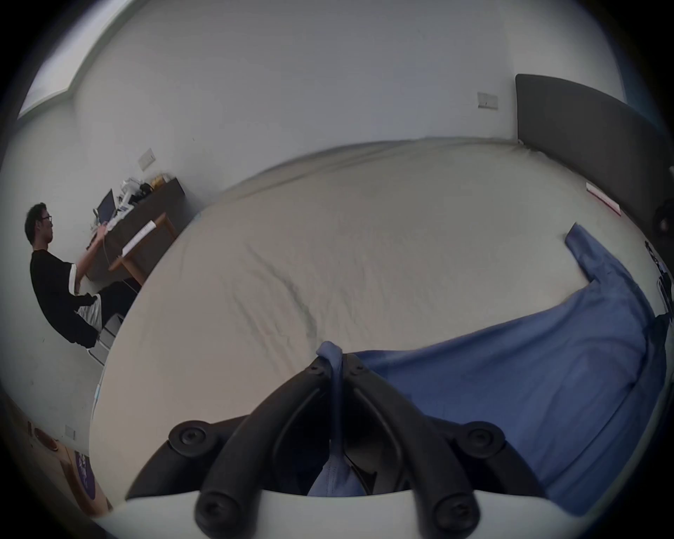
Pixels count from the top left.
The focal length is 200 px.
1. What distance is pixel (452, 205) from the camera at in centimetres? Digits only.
37.7
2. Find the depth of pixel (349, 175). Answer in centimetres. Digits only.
61.8
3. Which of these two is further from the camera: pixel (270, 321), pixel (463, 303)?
pixel (270, 321)
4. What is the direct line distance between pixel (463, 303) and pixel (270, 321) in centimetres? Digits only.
26.7
